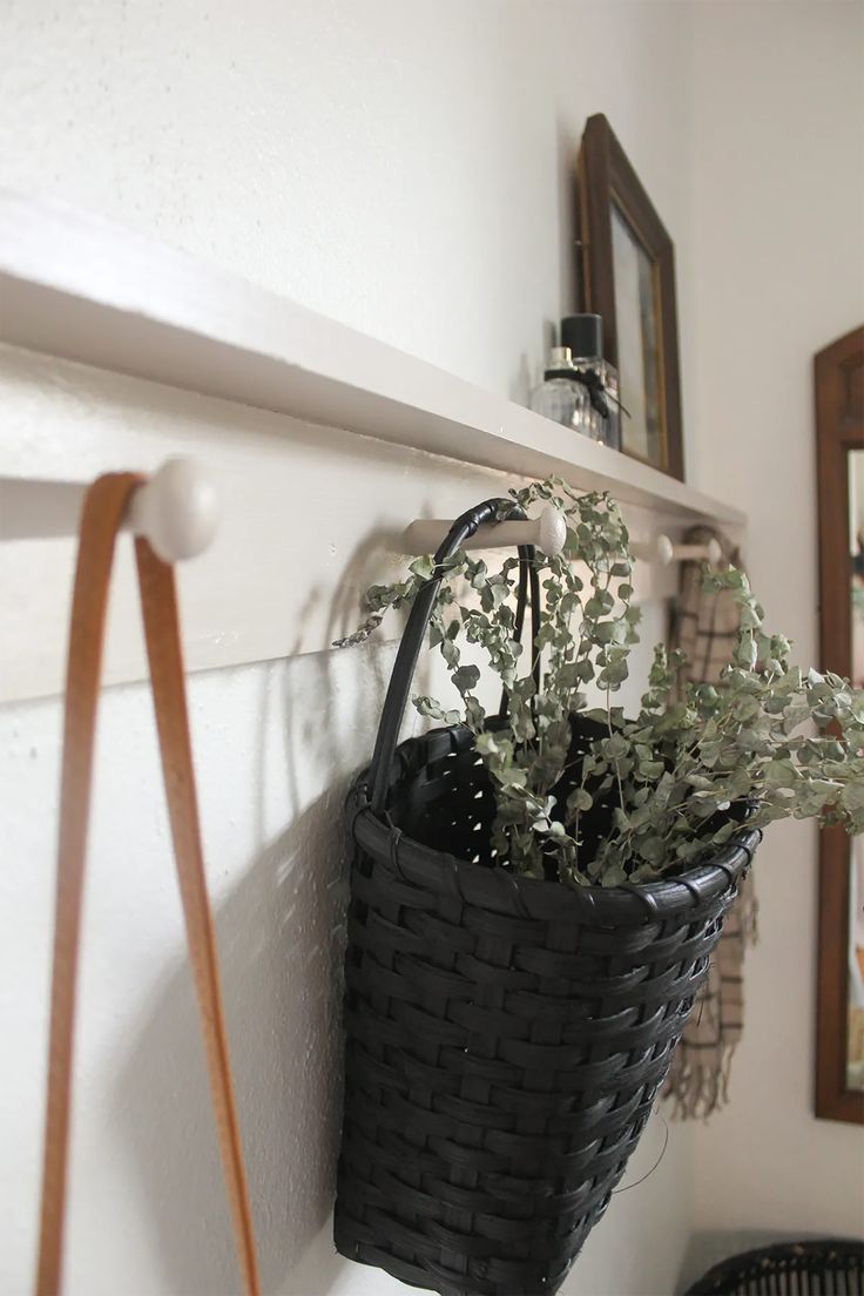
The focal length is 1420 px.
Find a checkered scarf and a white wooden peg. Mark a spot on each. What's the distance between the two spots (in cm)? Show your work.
Checkered scarf: pixel (726, 967), depth ≈ 155.7 cm
White wooden peg: pixel (491, 535), depth ≈ 72.6 cm
Offset in the image plane ≈ 50.3 cm
Depth offset = 155.7 - 72.6 = 83.1 cm
Total distance = sqrt(offset in the image plane^2 + depth offset^2) = sqrt(50.3^2 + 83.1^2) = 97.1 cm
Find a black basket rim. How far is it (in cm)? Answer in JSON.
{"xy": [537, 888], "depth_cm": 62.5}
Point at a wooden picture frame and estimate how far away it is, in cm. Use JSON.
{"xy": [633, 297], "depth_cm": 128.4}
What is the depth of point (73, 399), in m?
0.550
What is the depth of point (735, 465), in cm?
169.3
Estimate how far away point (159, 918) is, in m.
0.616
